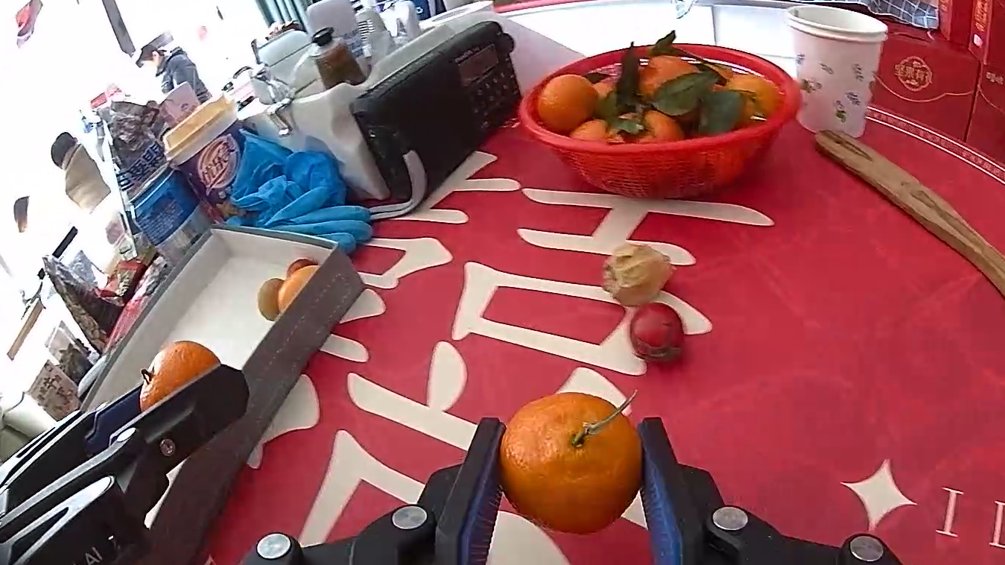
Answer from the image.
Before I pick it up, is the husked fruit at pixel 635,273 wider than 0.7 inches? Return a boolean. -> true
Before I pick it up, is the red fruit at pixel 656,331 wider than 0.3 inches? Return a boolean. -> true
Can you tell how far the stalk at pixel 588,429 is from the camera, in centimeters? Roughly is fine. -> I'd say 10 centimeters.
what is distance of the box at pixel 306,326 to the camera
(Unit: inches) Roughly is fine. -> The camera is 9 inches from the box at pixel 306,326.
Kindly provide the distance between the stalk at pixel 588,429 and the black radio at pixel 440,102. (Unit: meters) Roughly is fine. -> Close to 0.28 meters.
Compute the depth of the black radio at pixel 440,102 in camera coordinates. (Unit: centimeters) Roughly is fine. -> 30 centimeters from the camera.
